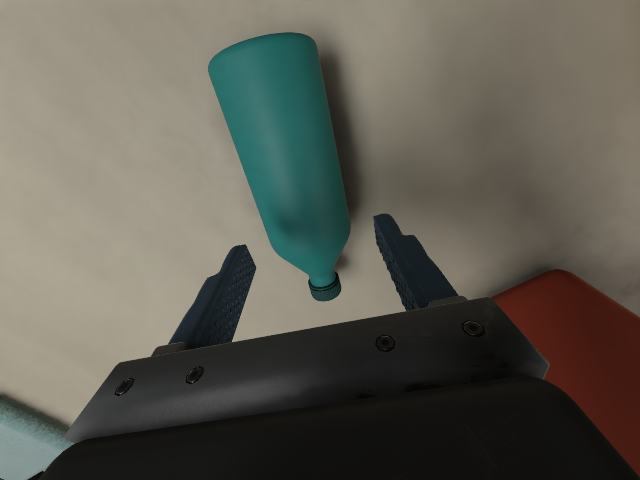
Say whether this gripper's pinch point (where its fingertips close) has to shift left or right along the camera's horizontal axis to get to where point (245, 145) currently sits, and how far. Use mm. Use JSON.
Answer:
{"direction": "left", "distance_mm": 47}

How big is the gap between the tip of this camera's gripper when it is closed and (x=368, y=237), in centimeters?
13.9

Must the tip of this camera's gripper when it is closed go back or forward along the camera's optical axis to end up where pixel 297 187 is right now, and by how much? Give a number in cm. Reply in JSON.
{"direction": "forward", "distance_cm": 2.3}

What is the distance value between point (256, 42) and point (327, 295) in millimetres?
209

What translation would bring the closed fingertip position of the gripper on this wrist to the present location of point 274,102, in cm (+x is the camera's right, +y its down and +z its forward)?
(-2.3, -8.9, -0.2)

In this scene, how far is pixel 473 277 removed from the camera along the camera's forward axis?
29.5 cm

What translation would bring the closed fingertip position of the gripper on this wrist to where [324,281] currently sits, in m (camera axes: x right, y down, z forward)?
(0.010, 0.040, 0.092)

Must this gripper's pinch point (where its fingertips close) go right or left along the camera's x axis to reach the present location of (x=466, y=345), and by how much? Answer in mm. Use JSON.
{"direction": "right", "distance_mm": 38}

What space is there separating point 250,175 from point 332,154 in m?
0.065

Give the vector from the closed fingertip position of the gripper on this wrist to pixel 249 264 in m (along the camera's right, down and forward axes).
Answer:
(-0.039, 0.013, -0.002)

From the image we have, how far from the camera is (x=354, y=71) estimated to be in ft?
0.683

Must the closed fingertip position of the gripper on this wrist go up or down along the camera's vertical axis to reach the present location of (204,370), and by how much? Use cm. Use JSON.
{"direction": "down", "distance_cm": 3.3}

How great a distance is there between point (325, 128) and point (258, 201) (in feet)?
0.251

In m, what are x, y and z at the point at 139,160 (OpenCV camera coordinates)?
(-0.189, -0.083, 0.253)

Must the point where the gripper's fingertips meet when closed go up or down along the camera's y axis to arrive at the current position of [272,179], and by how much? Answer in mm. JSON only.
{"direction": "up", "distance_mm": 46}

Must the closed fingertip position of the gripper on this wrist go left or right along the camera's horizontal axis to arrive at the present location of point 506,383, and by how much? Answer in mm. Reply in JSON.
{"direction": "right", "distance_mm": 41}

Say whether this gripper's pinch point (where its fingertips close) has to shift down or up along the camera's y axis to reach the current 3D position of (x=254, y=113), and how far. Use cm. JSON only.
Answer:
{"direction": "up", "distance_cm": 8.4}

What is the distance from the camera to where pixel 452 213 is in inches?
10.24

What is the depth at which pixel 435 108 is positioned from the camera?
21.7 cm

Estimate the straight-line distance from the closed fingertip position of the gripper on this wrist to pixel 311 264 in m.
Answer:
0.065
